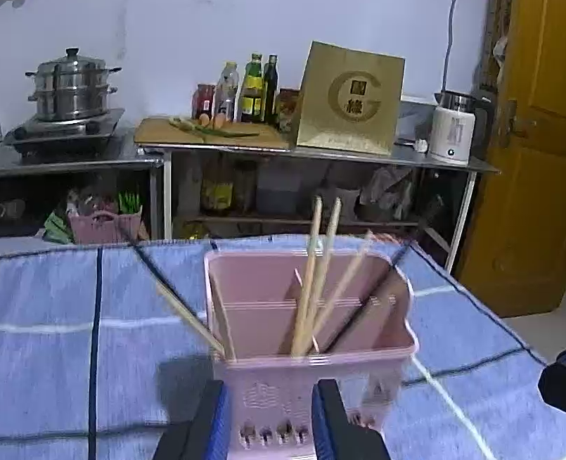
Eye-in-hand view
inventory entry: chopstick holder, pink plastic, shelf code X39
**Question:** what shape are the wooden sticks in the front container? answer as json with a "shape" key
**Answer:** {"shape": "long, thin and straight"}

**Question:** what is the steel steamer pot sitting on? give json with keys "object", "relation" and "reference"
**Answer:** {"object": "steel steamer pot", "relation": "on", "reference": "stove"}

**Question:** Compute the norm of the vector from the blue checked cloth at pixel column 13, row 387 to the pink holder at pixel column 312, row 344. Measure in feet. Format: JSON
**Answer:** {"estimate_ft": 1}

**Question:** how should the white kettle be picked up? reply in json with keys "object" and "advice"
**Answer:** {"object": "white kettle", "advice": "grip it by the dark handle and keep it upright, since it might have hot water inside"}

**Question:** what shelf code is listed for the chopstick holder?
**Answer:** the shelf code listed is X39.

